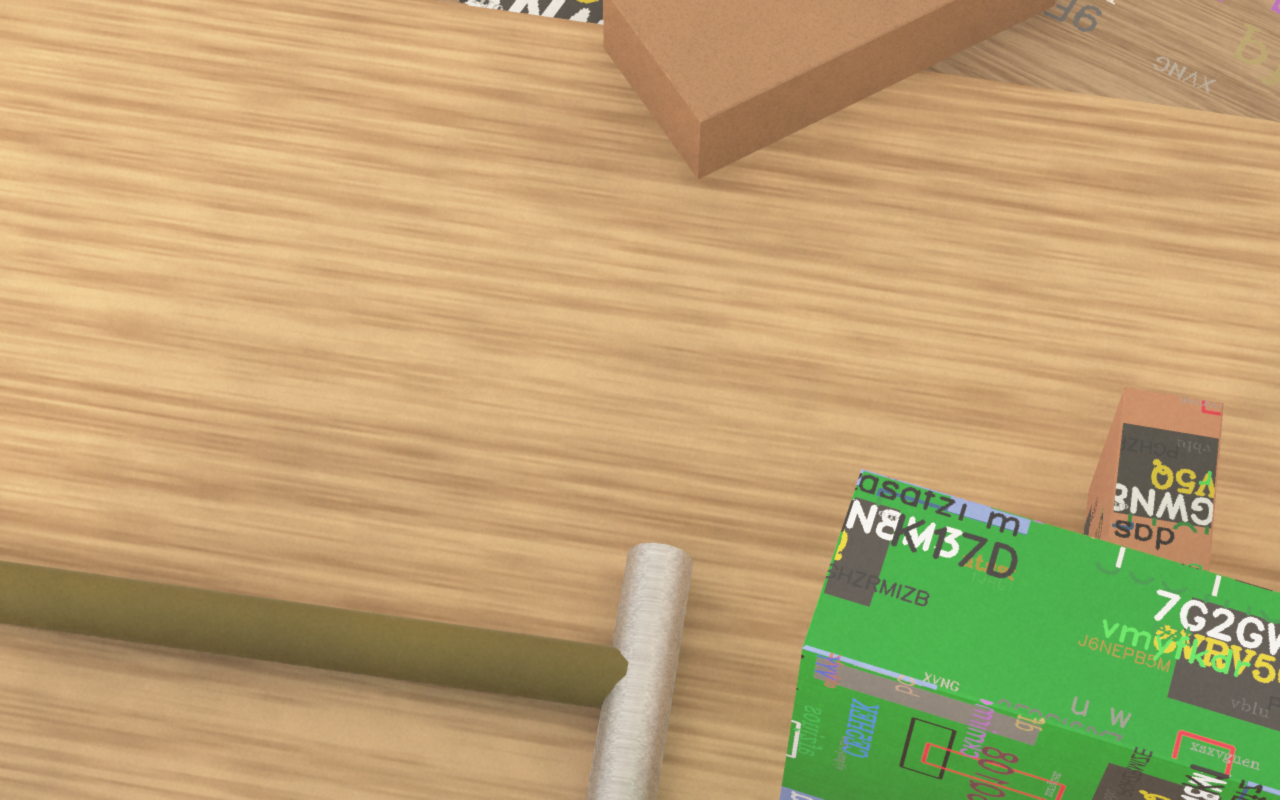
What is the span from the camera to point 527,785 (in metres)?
0.988

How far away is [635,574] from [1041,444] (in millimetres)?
187

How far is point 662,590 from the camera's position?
3.284 ft

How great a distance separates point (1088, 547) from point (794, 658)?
33.2 centimetres

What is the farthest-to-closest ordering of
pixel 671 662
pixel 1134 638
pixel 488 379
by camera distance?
pixel 488 379 > pixel 671 662 > pixel 1134 638

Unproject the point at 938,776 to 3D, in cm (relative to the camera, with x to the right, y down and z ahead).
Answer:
(8.6, 10.8, 72.5)

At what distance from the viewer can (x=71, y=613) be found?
99.9cm

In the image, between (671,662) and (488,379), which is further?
(488,379)

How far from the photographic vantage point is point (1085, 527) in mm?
1039

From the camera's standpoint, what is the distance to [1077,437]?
1065 millimetres

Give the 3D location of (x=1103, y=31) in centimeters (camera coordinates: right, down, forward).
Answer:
(21.5, -17.1, 117.0)

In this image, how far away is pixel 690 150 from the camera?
1.118 meters

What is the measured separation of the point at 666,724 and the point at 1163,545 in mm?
203

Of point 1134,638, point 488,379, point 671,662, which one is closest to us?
point 1134,638

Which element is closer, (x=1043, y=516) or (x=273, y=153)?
(x=1043, y=516)

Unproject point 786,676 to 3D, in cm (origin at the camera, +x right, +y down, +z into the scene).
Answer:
(5.9, 11.1, 101.1)

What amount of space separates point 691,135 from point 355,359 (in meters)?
0.177

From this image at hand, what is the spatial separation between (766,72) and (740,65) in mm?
12

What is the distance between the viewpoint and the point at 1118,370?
108.1 cm

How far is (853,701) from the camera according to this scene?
0.699 m

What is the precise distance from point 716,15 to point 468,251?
15.2 cm

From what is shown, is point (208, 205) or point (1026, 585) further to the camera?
point (208, 205)

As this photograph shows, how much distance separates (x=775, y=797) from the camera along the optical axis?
0.986 m
